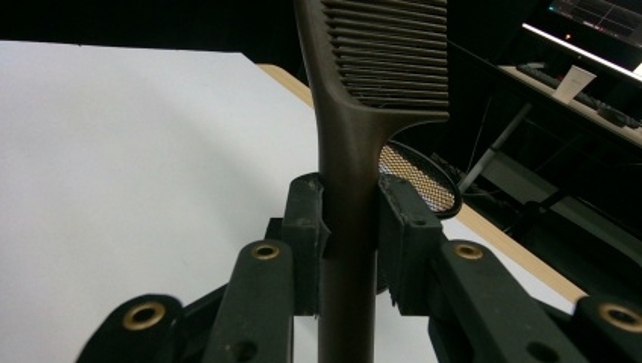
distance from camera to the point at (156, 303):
2.3 in
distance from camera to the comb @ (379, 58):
3.3 in
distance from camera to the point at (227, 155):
13.4 in
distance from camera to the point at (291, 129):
17.0 in
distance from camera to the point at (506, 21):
52.7 in
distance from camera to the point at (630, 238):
48.4 in
